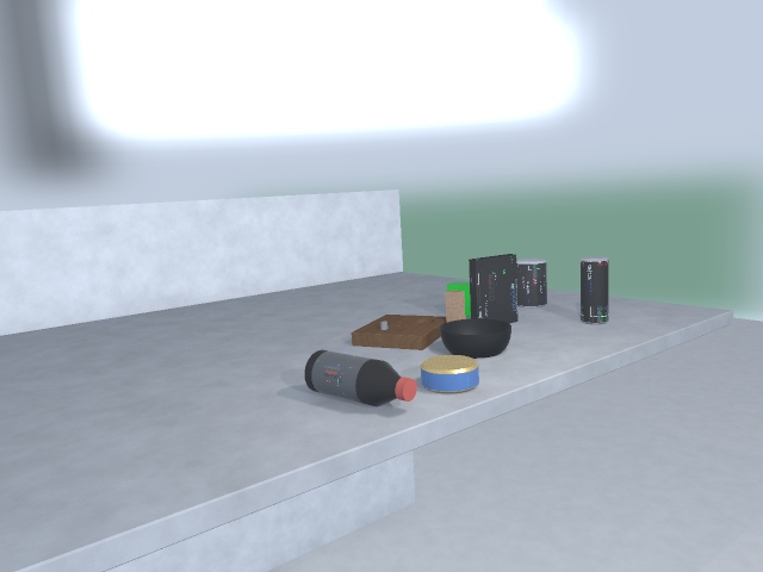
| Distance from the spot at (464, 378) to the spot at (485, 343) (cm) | 16 cm |
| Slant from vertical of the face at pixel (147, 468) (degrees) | 90 deg |
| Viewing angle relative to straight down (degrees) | 81 deg |
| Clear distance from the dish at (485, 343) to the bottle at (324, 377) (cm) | 20 cm |
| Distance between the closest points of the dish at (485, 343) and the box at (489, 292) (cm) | 9 cm |
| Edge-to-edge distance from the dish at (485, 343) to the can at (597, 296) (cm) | 23 cm |
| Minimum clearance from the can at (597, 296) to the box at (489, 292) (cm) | 13 cm |
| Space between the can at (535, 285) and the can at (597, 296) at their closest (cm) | 16 cm |
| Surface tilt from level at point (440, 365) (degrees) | 2 deg |
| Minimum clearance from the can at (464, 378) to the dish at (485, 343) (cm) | 8 cm |
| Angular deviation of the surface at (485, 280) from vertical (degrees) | 0 deg |
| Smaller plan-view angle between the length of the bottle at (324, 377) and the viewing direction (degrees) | 50 deg |
